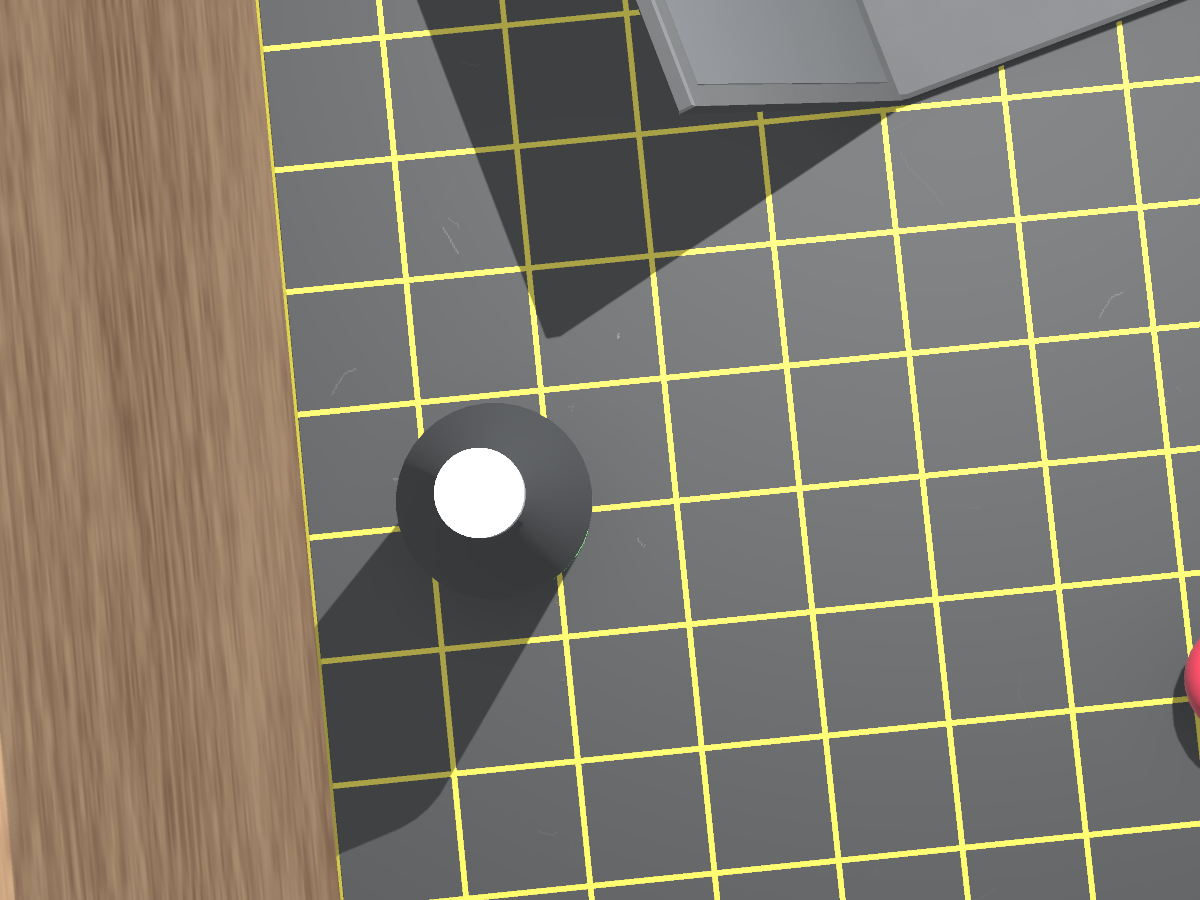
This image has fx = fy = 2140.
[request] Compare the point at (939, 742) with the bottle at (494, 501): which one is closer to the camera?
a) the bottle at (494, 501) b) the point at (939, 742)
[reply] a) the bottle at (494, 501)
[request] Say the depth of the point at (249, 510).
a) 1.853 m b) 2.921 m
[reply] a) 1.853 m
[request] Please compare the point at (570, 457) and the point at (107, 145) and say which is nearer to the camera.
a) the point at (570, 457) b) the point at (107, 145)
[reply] a) the point at (570, 457)
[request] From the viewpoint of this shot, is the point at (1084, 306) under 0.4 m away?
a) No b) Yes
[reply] a) No
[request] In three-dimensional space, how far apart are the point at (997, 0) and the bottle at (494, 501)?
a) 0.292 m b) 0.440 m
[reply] b) 0.440 m
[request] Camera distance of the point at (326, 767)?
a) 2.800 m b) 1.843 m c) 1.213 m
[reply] b) 1.843 m
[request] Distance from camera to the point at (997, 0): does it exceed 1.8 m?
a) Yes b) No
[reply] b) No
